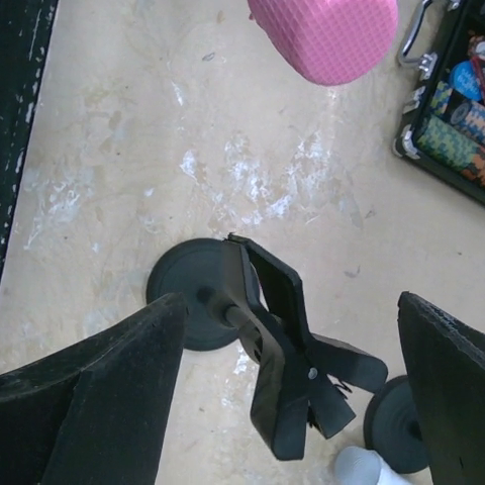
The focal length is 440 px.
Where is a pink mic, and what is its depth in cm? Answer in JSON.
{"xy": [329, 34], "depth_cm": 13.1}
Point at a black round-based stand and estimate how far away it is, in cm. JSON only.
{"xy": [187, 273], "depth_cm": 41.9}
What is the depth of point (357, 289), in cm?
49.0
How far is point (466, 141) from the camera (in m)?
0.484
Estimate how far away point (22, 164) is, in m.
0.385
